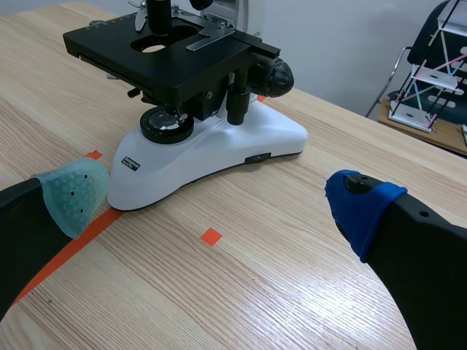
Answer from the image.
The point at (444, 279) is 24.6 cm above the table.
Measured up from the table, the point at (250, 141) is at 4.9 cm.
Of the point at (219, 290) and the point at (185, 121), the point at (185, 121) is higher.
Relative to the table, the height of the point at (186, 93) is 17.7 cm.
